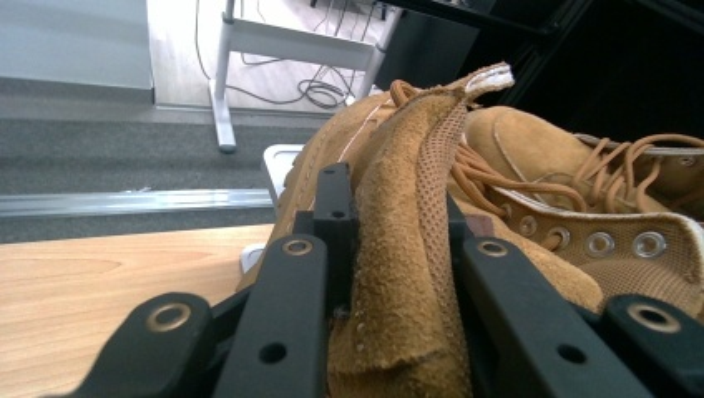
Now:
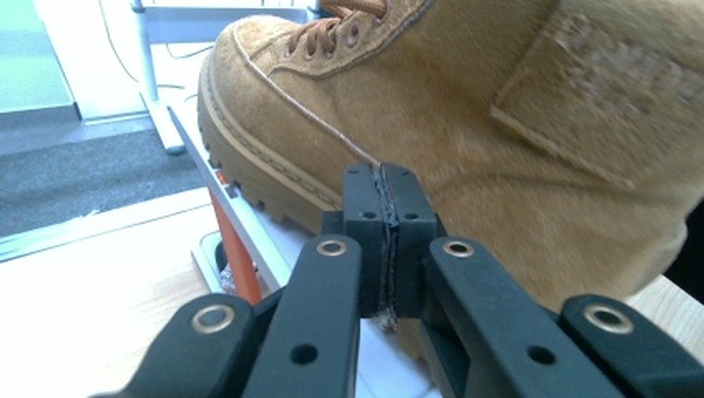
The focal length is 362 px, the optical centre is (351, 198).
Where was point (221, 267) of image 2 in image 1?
hidden
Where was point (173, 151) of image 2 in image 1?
[225, 149]
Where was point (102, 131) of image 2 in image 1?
[168, 117]
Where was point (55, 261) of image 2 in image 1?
[137, 243]
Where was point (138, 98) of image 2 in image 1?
[206, 94]
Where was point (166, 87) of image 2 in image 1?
[232, 88]
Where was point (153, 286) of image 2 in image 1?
[205, 282]
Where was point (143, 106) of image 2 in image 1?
[208, 102]
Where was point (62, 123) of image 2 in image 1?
[138, 103]
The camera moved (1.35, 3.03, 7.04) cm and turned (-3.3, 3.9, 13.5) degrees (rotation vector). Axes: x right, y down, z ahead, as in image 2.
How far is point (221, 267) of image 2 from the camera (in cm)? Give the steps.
Match in image 1: hidden, so can't triangulate
Estimated depth ≈ 34.1 cm
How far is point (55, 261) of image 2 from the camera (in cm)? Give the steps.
Match in image 1: (137, 243)
Lens distortion: small
Corrected for the turn = (137, 243) rotated by (3.3, -3.9, -13.5) degrees = (120, 277)
Disparity in x = 120 − 55 = 65 px
Pixels from centre = 120 − 351 = -231 px
Depth = (focal length × move right − pixels from centre × move ahead) / disparity = (362 × 1.35 − (-231) × 7.04) / 65 = (488.7 − (-1626.24)) / 65 = 2114.94 / 65 = 32.5 cm
